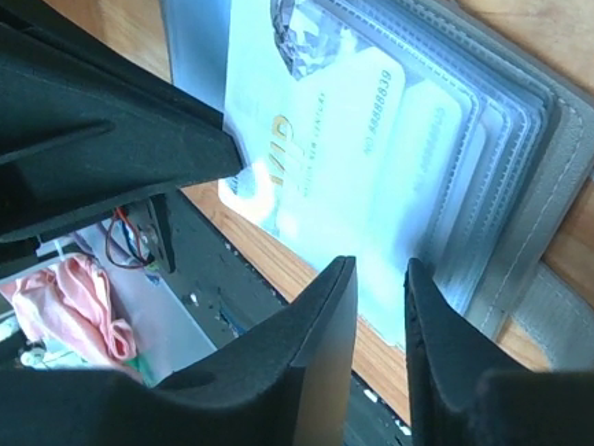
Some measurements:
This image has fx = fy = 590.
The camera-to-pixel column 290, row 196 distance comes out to 17.7 cm.
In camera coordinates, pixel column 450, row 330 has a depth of 9.2 cm.
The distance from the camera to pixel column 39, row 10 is 18.0 cm.
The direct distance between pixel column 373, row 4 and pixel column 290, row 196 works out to 6.7 cm.
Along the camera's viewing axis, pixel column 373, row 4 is 12.6 cm out.
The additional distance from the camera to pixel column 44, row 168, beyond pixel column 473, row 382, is 11.7 cm.
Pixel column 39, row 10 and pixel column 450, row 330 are 15.3 cm apart.
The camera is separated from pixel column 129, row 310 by 72.5 cm.
